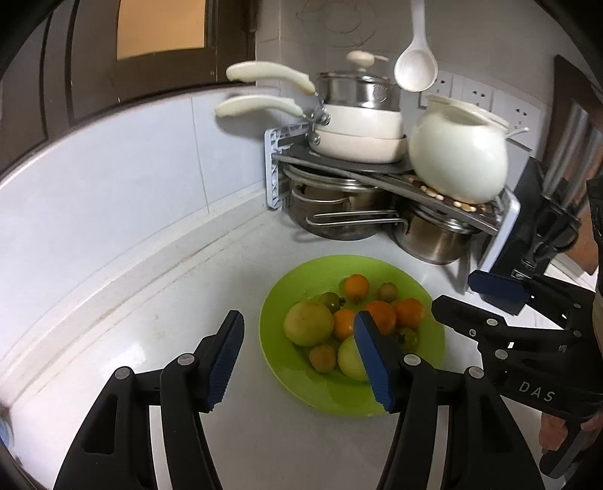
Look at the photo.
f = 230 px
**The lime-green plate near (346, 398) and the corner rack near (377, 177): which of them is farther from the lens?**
the corner rack

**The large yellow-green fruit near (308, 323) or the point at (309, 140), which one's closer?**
the large yellow-green fruit near (308, 323)

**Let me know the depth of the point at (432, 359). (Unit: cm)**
20.6 cm

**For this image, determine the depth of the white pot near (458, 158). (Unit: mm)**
207 mm

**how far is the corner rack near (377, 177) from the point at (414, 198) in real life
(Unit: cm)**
6.1 cm

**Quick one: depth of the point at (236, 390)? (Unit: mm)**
202 mm

